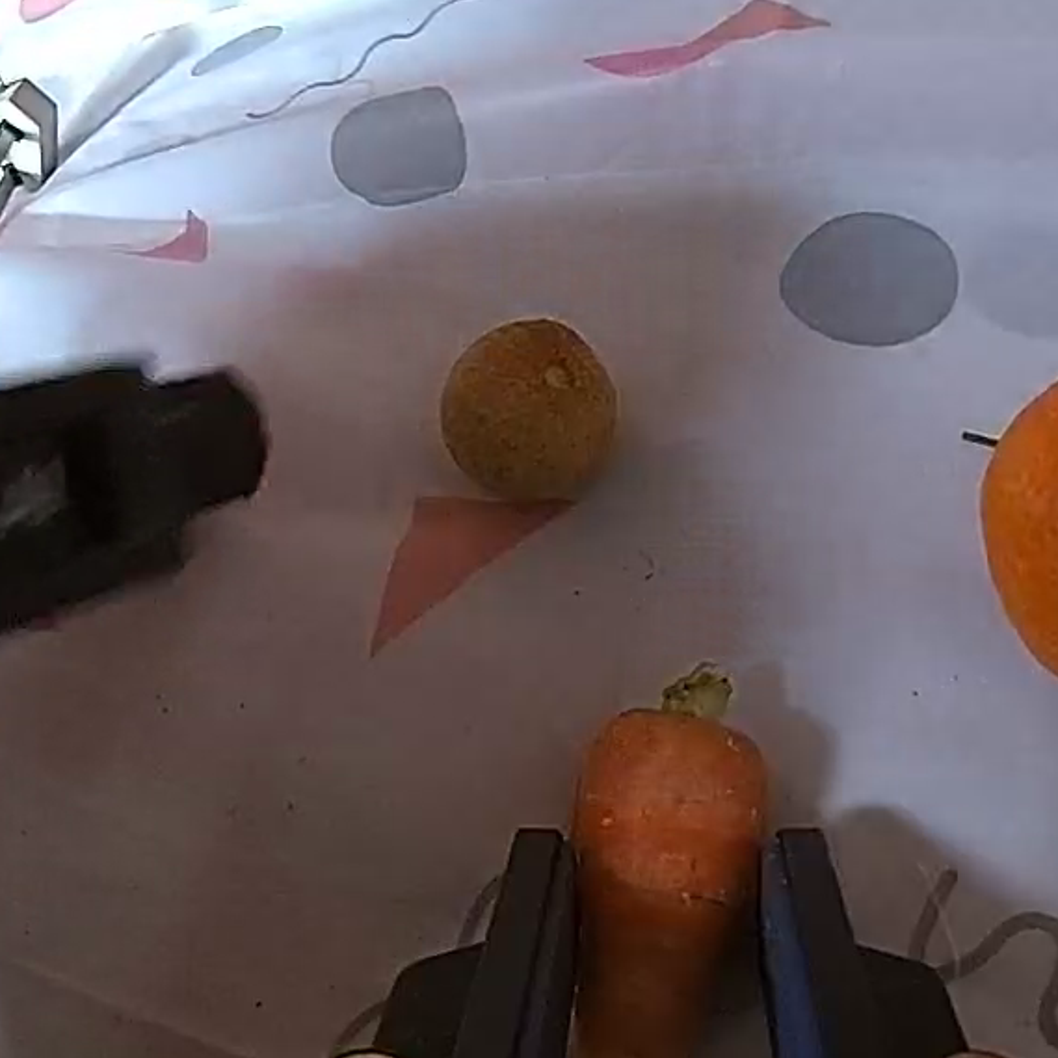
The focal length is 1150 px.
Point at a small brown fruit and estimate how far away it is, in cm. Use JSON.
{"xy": [529, 406], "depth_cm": 15.9}
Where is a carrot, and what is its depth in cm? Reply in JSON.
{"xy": [674, 783], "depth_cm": 11.7}
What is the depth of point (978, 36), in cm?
18.6
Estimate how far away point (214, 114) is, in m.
0.280
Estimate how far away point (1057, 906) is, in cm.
11.8
